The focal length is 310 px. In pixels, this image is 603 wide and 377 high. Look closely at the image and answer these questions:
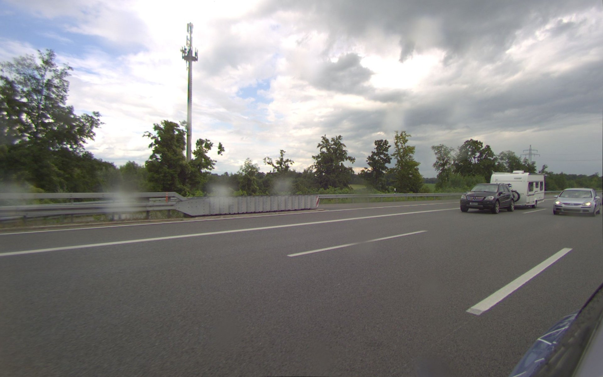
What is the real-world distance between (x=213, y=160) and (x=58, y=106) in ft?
41.9

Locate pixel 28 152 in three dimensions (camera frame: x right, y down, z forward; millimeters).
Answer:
(-19247, -2233, 22298)

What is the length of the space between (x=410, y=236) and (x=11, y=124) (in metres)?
27.4

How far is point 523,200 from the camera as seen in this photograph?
21.3m

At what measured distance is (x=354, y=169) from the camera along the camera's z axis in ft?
158

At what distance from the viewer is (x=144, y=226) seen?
11.3m

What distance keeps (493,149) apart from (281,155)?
52.8 m

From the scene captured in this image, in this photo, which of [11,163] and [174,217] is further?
[11,163]

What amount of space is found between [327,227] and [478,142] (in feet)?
239

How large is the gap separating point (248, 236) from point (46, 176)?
23.5 metres

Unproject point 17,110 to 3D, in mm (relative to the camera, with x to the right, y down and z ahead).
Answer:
(-20240, -5185, 22534)

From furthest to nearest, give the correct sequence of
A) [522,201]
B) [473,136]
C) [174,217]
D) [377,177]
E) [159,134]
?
[473,136] > [377,177] > [159,134] > [522,201] > [174,217]

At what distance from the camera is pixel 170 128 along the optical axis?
2829cm

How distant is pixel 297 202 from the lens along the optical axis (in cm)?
1833

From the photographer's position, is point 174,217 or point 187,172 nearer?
point 174,217

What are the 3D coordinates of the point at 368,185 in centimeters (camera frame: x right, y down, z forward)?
(984, 10, 4341)

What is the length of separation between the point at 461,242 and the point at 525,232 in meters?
3.30

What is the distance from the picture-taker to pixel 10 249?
7.03 m

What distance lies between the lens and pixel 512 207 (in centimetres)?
1955

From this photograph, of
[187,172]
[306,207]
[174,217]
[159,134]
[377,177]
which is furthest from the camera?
[377,177]

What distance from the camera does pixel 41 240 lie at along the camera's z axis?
324 inches

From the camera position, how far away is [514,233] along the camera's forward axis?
9.74 meters

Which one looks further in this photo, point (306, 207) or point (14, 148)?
point (14, 148)
